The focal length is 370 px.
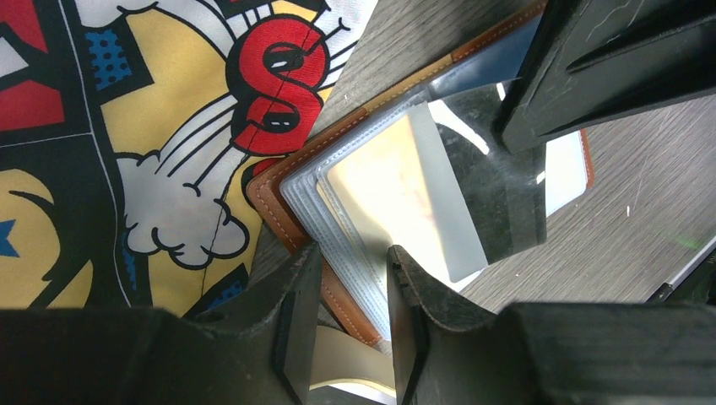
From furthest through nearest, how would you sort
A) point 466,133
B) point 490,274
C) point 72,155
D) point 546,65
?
point 490,274 → point 466,133 → point 546,65 → point 72,155

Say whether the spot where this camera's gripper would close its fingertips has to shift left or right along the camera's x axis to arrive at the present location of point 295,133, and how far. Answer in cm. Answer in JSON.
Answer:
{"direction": "left", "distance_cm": 2.0}

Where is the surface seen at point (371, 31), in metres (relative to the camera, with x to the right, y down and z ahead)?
(0.006, -0.068, 0.142)

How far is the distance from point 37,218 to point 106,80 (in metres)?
0.04

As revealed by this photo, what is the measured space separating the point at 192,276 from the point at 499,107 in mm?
135

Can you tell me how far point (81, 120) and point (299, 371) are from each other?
0.09 meters

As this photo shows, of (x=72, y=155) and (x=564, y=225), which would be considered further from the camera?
(x=564, y=225)

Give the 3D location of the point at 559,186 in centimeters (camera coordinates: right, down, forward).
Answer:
(9.7, -0.9, 17.5)

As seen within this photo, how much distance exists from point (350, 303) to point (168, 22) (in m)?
0.12

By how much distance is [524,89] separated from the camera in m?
0.13

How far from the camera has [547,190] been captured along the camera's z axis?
0.17 meters

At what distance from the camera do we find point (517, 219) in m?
0.17

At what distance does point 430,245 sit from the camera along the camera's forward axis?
0.16 meters

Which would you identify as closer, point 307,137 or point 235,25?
point 235,25

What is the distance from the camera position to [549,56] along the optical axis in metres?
0.12

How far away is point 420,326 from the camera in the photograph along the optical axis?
0.06 meters

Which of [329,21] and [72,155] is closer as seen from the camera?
[72,155]

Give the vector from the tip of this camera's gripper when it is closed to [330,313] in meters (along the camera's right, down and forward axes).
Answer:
(-0.010, 0.031, 0.014)

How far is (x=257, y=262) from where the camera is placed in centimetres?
14.8

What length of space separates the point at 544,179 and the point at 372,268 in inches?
3.37

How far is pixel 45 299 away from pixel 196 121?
0.07m

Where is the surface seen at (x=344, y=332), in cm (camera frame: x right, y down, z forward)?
(-0.6, 5.6, 16.2)

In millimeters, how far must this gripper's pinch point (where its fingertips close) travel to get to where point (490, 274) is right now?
100

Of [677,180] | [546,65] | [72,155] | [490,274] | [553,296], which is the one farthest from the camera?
[677,180]

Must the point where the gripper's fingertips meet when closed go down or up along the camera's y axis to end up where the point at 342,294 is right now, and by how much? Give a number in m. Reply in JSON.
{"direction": "down", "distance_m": 0.021}

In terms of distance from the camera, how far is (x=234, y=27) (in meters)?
0.11

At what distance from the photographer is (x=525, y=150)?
6.03 inches
